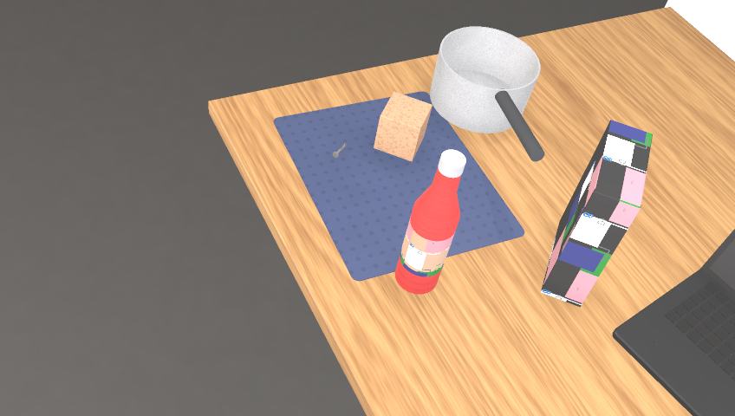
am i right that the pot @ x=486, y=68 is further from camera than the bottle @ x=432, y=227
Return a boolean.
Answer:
True
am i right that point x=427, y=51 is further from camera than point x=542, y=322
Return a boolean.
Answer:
True
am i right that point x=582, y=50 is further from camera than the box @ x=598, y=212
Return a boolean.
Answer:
True
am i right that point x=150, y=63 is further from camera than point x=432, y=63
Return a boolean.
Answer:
True
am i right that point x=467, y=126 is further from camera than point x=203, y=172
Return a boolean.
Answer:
False
